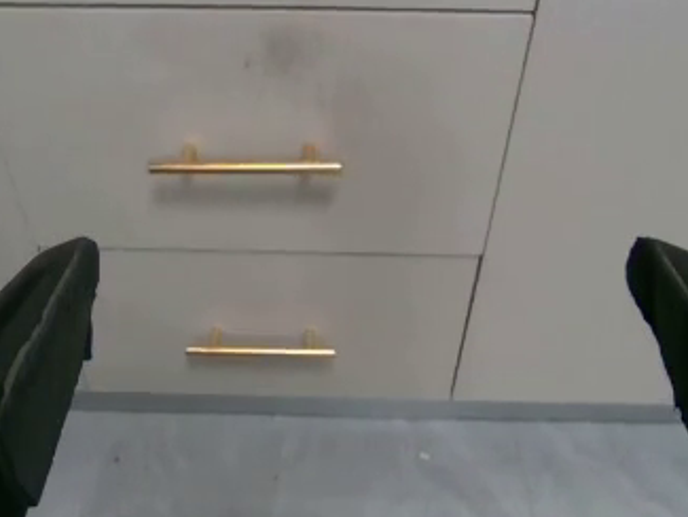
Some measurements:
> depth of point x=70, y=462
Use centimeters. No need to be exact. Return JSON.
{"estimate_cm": 81}
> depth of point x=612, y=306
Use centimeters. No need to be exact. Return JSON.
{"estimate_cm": 71}
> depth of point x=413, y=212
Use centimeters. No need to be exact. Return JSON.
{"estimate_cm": 62}
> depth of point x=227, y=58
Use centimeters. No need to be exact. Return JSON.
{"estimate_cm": 51}
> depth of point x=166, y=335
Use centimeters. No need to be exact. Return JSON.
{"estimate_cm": 74}
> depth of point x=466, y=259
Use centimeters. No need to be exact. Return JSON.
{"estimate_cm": 66}
